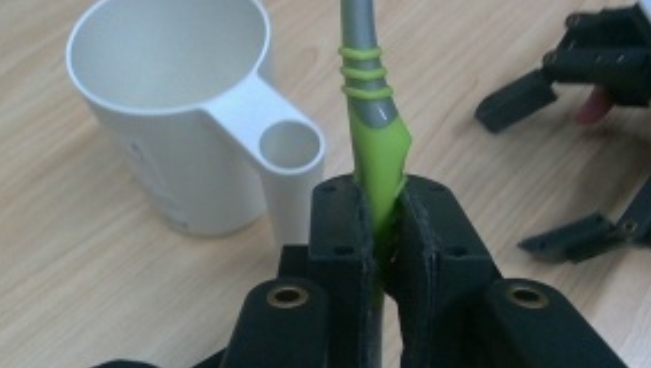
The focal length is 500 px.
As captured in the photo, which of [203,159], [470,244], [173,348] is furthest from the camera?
[173,348]

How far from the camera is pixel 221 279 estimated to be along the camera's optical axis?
0.784 ft

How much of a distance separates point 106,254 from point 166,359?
6.3cm

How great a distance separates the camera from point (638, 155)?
28.4 centimetres

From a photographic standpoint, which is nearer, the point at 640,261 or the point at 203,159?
the point at 203,159

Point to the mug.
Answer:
(178, 109)

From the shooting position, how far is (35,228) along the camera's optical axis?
25.2 centimetres

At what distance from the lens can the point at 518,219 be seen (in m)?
0.260

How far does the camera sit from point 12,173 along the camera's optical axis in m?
0.270

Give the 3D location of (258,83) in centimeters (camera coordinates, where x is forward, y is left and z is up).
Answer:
(17.5, 2.3, 3.4)

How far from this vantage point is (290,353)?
2.39 inches

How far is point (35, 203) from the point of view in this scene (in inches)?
10.25

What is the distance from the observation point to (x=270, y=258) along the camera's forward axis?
24.5 cm

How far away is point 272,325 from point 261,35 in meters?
0.157

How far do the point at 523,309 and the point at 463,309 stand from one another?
0.036 ft

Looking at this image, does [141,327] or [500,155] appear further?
[500,155]

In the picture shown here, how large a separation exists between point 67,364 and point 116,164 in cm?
10.7

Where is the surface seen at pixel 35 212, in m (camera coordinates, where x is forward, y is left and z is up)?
(0.257, 0.149, -0.015)
